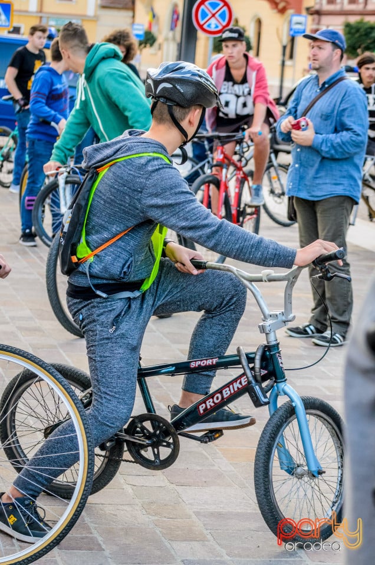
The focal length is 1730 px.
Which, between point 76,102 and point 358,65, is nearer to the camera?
point 76,102

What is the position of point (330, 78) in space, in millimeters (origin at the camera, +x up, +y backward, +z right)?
(1400, -11888, 980)

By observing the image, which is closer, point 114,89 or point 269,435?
point 269,435

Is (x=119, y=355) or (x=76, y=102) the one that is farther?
(x=76, y=102)

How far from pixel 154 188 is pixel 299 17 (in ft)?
212

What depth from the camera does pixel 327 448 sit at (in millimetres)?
6819

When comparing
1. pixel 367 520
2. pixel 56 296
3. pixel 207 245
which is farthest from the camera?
pixel 56 296

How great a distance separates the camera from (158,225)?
6.79 metres

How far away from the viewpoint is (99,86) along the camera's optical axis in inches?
493

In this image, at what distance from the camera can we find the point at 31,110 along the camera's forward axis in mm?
17448

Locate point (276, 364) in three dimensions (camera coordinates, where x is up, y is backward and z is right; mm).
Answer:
(-307, -6469, 331)

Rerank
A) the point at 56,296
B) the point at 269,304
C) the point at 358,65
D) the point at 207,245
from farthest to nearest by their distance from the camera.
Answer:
the point at 358,65
the point at 269,304
the point at 56,296
the point at 207,245

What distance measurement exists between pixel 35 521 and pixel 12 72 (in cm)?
1603

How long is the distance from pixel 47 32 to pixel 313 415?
15880mm

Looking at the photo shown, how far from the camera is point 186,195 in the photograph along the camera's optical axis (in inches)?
243

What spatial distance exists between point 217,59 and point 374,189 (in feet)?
13.7

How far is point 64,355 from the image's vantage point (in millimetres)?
10998

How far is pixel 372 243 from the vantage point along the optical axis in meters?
21.1

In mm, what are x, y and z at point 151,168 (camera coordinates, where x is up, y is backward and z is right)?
(407, -6183, -129)

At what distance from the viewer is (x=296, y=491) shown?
6731 millimetres

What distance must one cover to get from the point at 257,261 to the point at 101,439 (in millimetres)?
905

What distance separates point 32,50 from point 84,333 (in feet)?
52.0

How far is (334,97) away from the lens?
11.8 meters
